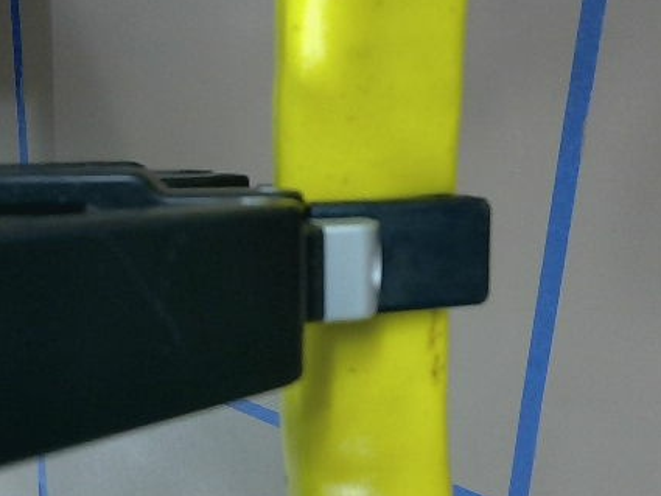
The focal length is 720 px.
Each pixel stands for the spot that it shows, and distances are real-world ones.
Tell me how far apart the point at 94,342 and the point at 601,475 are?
0.323m

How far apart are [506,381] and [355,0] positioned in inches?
10.97

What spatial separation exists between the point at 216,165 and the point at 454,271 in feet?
1.058

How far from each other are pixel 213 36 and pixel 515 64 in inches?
7.10

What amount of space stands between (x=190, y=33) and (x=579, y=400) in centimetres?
29.3

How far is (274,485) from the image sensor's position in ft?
1.549

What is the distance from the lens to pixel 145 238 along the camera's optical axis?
8.5cm

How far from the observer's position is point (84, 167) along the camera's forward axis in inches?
4.02

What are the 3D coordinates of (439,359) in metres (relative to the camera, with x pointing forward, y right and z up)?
(0.142, 0.021, -0.022)

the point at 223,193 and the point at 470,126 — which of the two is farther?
the point at 470,126

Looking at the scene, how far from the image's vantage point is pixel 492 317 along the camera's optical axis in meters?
0.359

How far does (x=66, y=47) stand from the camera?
481mm

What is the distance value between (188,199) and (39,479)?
614 mm

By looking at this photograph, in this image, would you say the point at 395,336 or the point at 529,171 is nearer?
the point at 395,336

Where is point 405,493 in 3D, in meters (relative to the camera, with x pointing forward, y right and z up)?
(0.144, 0.015, -0.048)

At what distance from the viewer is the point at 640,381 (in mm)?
328

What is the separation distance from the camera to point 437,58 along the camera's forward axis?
13.1 cm

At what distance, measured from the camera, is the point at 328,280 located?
12.1cm

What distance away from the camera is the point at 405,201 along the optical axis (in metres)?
0.127

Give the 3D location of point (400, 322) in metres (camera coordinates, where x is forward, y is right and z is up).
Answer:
(0.136, 0.013, -0.014)

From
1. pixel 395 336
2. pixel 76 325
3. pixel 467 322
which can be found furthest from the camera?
pixel 467 322

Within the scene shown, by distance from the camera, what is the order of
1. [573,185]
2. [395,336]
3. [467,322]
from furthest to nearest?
[467,322] → [573,185] → [395,336]
